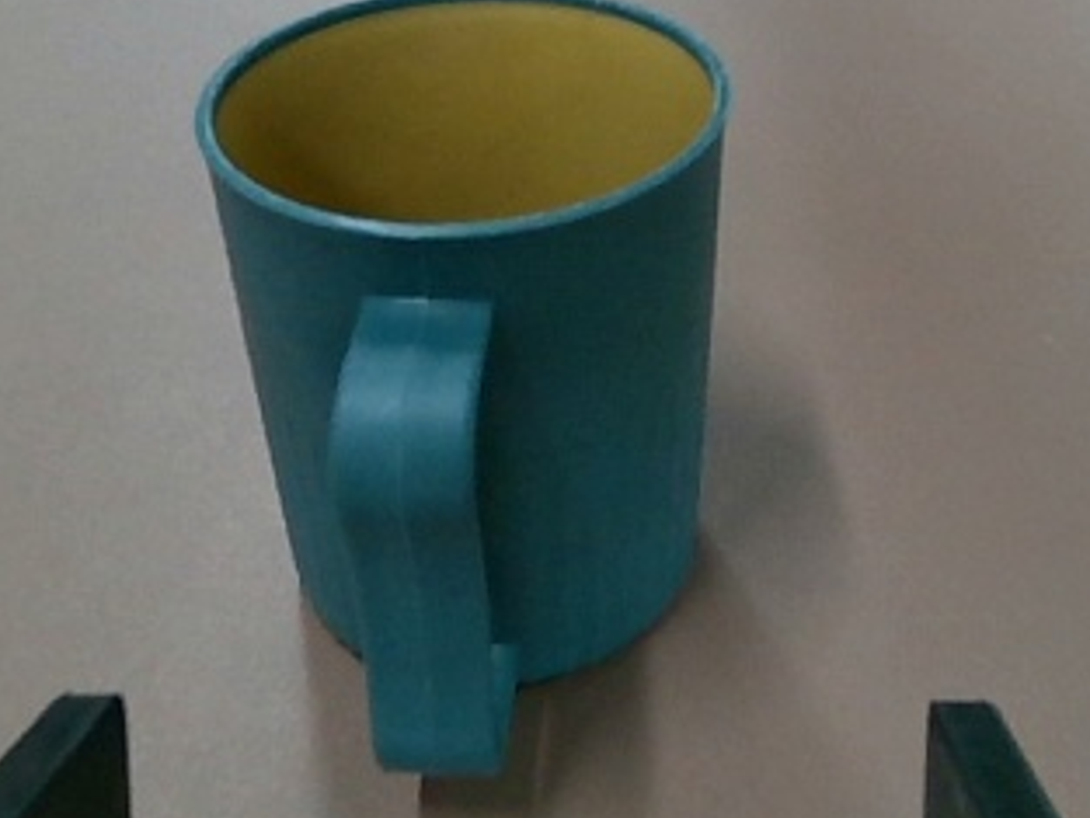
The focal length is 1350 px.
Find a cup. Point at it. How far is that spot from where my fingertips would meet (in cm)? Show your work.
Where the fingertips would meet: pixel (531, 723), depth: about 16.4 cm
Cup: pixel (461, 179), depth: about 25.1 cm
Ahead = object depth - fingertip depth = 25.1 - 16.4 = 8.7 cm
Right of the fingertips: about -1.8 cm
Down from the fingertips: about -6.9 cm
Distance = sqrt(ahead^2 + right^2 + down^2) = sqrt(8.7^2 + (-1.8)^2 + (-6.9)^2) = 11.2 cm
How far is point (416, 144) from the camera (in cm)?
24.6
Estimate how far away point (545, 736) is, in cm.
21.9
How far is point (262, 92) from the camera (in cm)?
21.9
